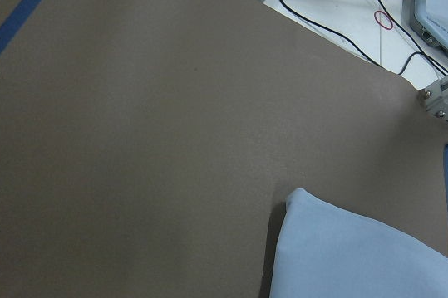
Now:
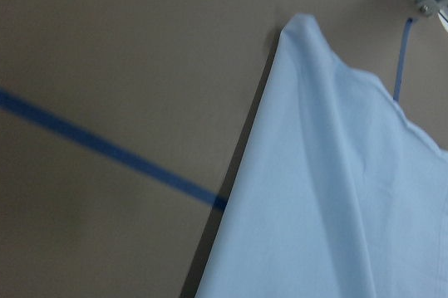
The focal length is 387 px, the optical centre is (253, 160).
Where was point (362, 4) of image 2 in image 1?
[387, 151]
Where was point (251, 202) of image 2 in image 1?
out of view
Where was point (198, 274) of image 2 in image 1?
out of view
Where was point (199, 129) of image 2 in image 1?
out of view
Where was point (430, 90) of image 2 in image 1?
out of view
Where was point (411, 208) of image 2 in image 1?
out of view
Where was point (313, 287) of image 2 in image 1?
out of view
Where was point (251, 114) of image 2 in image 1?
out of view
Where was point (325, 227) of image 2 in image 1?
out of view
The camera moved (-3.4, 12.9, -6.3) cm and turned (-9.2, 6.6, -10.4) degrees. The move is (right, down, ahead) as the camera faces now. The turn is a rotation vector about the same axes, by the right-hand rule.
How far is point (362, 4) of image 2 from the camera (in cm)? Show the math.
Same point in image 1: (387, 151)
Lens distortion: small
With the camera's turn undone = (387, 151) rotated by (9.2, -6.6, 10.4) degrees = (345, 110)
Disparity in y = 110 - 4 = 106 px
Pixels from centre = 110 - 160 = -50 px
Depth = (focal length · move down - pixels from centre · move ahead) / disparity = (387 · 12.9 - (-50) · (-6.3)) / 106 = (4992.3 - 315) / 106 = 4677.3 / 106 = 44.1 cm
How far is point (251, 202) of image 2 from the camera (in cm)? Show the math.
Same point in image 1: out of view, so can't triangulate
Depth by eye ≈ 29.3 cm
